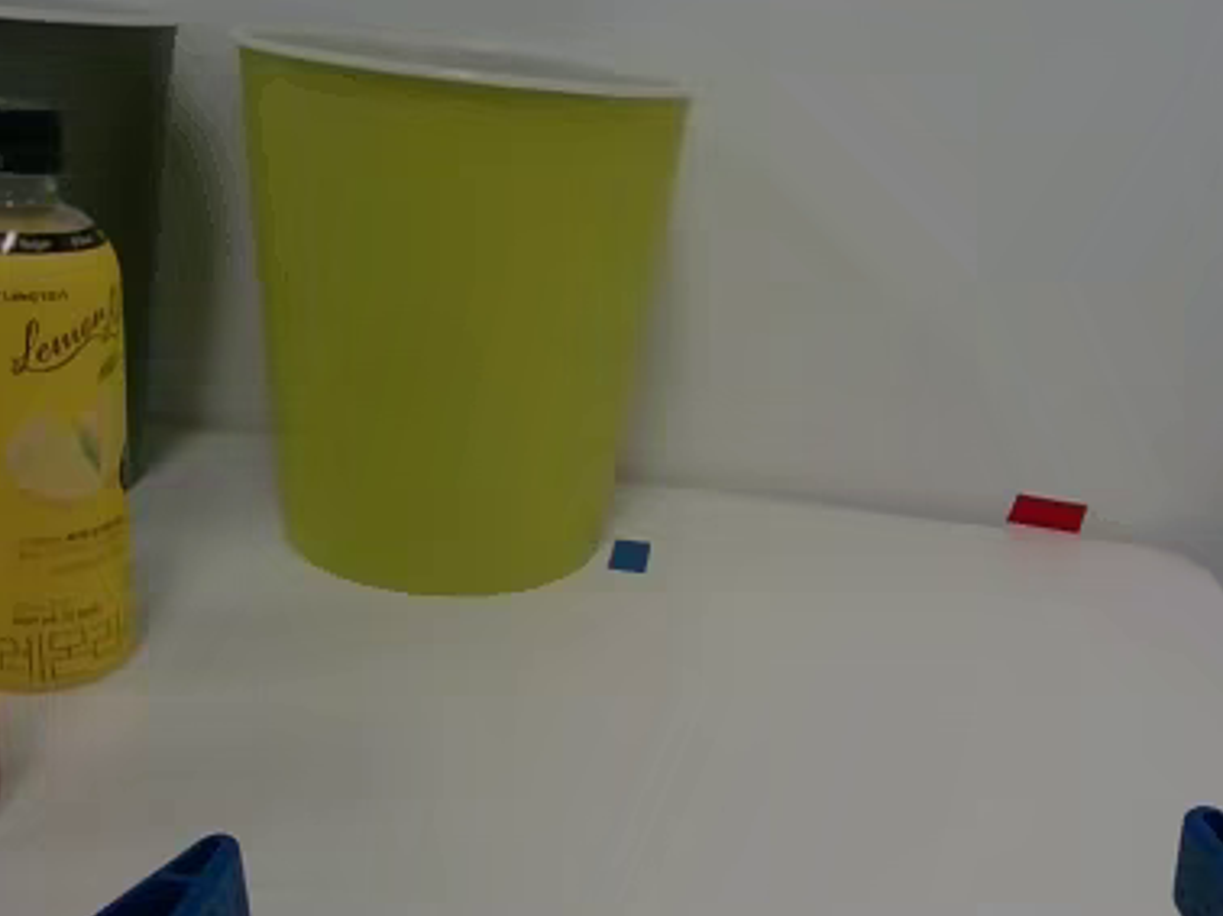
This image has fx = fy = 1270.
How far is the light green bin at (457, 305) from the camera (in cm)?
56.2
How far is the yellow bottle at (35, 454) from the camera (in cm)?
44.7
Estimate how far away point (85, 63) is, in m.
0.51
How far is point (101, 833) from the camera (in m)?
0.40
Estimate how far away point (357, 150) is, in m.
0.49
